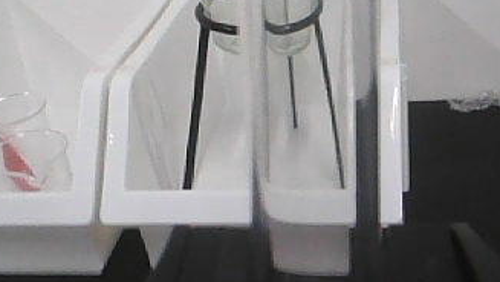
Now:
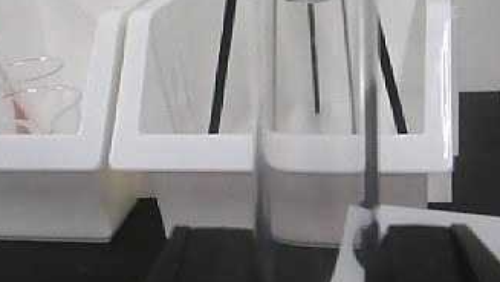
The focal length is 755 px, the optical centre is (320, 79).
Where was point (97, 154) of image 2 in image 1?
[88, 211]
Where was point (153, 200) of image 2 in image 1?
[138, 232]
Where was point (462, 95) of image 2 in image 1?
[411, 109]
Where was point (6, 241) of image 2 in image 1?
[7, 277]
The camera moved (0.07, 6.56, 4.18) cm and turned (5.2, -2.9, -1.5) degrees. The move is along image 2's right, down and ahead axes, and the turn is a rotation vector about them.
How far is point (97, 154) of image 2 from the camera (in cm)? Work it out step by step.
Match in image 1: (88, 211)
Lens distortion: small
Corrected for the turn = (88, 211) rotated by (-5.2, 2.9, 1.5) degrees = (121, 275)
Shift in y = 275 - 154 = 121 px
Pixels from centre = 275 - 79 = 196 px
Depth = (focal length × move down - pixels from centre × move ahead) / shift = (755 × 6.56 - 196 × 4.18) / 121 = (4952.8 - 819.28) / 121 = 4133.52 / 121 = 34.2 cm
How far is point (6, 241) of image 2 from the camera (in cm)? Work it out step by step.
Match in image 1: (7, 277)
Lens distortion: small
Corrected for the turn = (7, 277) rotated by (-5.2, 2.9, 1.5) degrees = (37, 340)
Shift in y = 340 - 241 = 99 px
Pixels from centre = 340 - 79 = 261 px
Depth = (focal length × move down - pixels from centre × move ahead) / shift = (755 × 6.56 - 261 × 4.18) / 99 = (4952.8 - 1090.98) / 99 = 3861.82 / 99 = 39.0 cm
